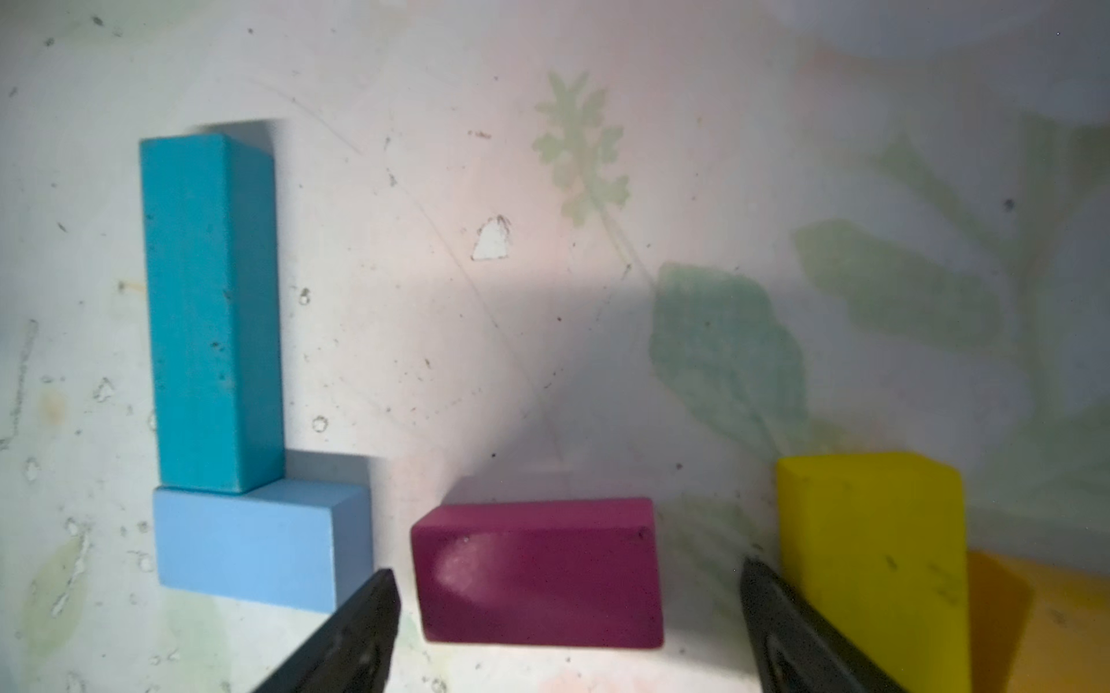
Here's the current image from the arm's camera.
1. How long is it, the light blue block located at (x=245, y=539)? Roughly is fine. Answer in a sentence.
I'd put the light blue block located at (x=245, y=539) at 6 cm.
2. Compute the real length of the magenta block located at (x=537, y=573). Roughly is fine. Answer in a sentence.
I'd say 6 cm.
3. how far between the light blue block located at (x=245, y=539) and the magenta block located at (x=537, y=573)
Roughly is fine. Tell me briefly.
Straight line: 8 cm.
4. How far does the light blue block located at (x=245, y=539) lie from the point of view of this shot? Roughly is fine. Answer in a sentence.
I'd say 10 cm.
